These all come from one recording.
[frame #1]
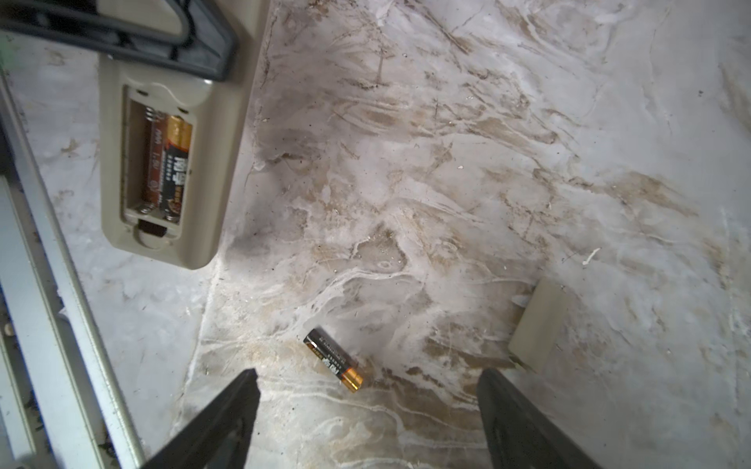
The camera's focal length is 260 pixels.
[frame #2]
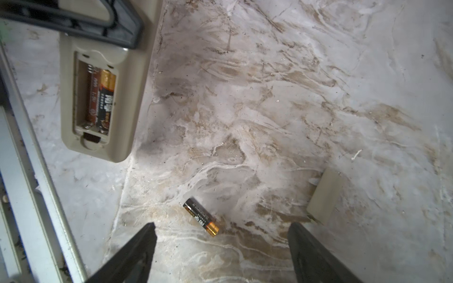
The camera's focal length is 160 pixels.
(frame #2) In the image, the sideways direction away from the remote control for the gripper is right.
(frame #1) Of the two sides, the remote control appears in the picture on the left.
